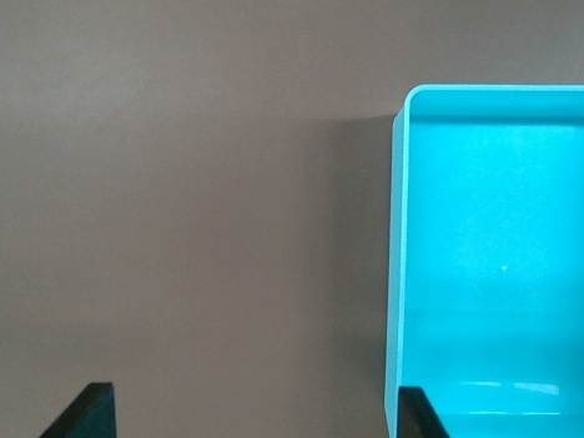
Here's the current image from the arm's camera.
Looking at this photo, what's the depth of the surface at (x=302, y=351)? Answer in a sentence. Measured from the camera, the surface at (x=302, y=351) is 478mm away.
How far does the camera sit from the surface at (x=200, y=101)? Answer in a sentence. The estimated depth of the surface at (x=200, y=101) from the camera is 457mm.
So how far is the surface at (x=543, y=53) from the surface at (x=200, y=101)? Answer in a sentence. Measured point to point, the surface at (x=543, y=53) and the surface at (x=200, y=101) are 325mm apart.
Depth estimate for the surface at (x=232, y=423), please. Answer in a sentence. The distance between the lens and the surface at (x=232, y=423) is 486mm.
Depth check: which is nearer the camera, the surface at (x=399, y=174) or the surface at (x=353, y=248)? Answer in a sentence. The surface at (x=399, y=174) and the surface at (x=353, y=248) differ in depth, and the closer of them is the surface at (x=399, y=174).
